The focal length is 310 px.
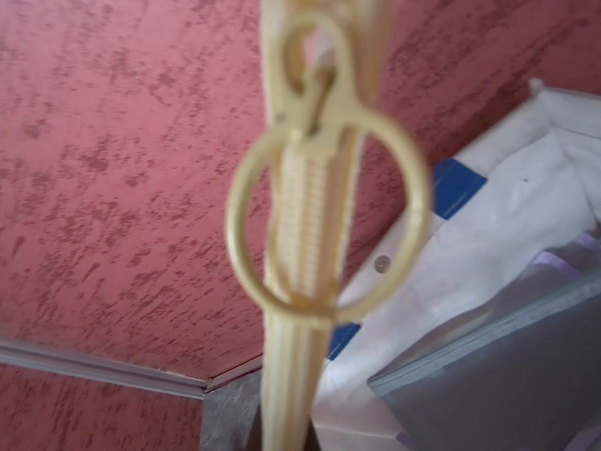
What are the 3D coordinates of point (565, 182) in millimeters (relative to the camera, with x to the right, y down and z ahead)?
(198, -30, 254)

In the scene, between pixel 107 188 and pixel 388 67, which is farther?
pixel 107 188

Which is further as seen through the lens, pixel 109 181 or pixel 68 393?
pixel 68 393

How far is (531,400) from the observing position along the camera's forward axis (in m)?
0.302

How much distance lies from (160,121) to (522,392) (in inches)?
15.50

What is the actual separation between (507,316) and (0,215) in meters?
0.522

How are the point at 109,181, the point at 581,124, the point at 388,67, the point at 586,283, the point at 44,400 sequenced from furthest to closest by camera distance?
the point at 44,400
the point at 109,181
the point at 586,283
the point at 388,67
the point at 581,124

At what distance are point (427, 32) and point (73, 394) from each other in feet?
2.761

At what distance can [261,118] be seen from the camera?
268mm

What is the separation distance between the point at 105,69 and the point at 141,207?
14.3cm

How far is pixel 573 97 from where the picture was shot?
19.6cm

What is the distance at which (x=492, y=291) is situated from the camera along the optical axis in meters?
0.300

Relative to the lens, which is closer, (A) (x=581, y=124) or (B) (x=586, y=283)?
(A) (x=581, y=124)

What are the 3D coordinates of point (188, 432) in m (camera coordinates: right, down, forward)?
(-0.284, 0.483, 0.759)

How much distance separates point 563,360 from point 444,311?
0.336 ft

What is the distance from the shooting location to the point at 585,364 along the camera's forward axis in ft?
0.942

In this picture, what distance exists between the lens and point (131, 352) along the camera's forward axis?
2.147 ft

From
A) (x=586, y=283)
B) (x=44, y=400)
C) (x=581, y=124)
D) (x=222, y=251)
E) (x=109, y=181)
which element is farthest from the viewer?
(x=44, y=400)

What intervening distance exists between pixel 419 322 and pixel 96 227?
0.360m

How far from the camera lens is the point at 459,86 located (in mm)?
268

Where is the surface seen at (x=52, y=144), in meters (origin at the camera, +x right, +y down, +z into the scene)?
(-0.223, -0.068, 0.262)

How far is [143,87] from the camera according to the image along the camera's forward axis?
0.776ft

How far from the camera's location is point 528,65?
26.1 centimetres
